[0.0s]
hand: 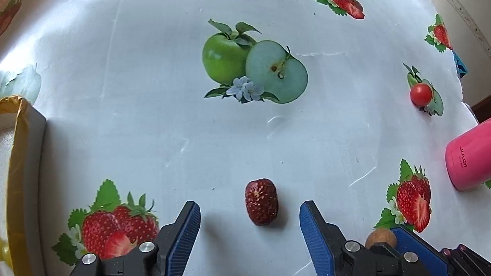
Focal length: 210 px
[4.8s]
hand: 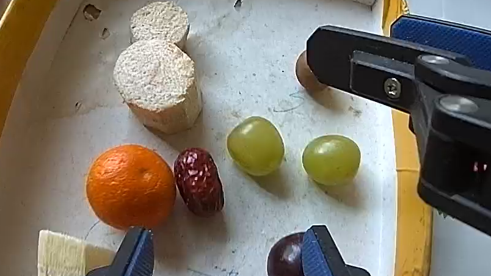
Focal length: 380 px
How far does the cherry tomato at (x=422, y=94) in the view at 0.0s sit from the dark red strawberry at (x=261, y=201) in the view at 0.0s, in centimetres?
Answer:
My estimate is 22.9 cm.
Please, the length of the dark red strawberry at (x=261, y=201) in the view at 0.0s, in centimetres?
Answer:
close to 3.0 cm
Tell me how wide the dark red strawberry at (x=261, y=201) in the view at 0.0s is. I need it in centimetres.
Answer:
Maybe 2.0 cm.
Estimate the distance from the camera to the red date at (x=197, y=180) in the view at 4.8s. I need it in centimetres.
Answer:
Roughly 15.2 cm from the viewpoint.
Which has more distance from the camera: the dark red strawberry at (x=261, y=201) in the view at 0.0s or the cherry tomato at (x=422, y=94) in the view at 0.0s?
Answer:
The more distant is the cherry tomato.
